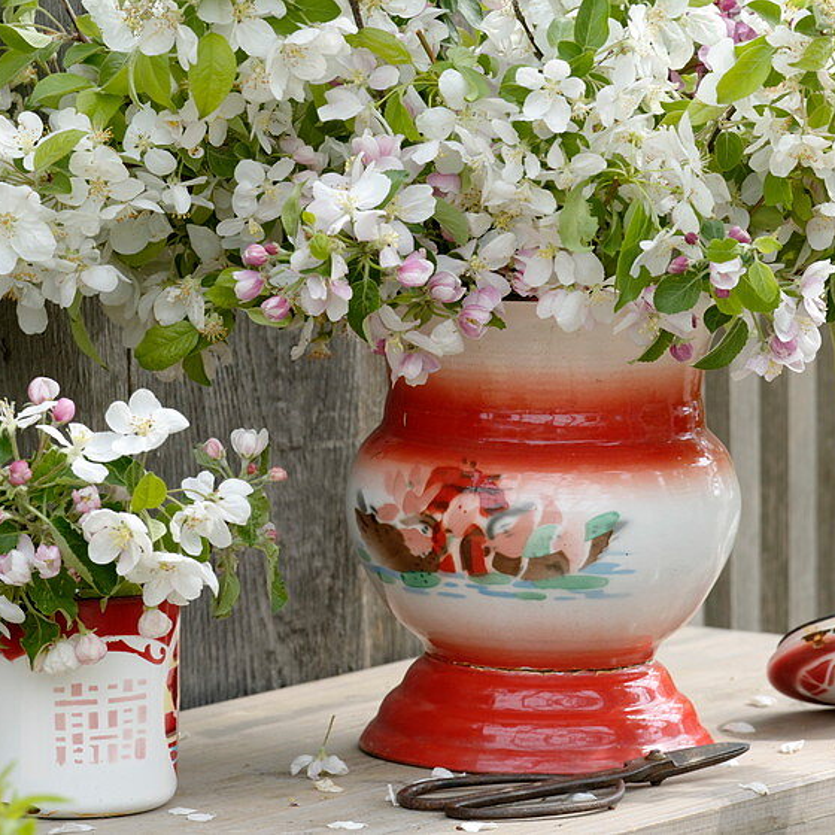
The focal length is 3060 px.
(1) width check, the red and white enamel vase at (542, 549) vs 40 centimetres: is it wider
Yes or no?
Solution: no
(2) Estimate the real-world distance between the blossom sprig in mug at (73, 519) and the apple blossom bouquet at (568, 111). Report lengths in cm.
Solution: 24.4 centimetres
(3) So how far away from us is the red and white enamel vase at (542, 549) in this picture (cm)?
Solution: 122.4 centimetres
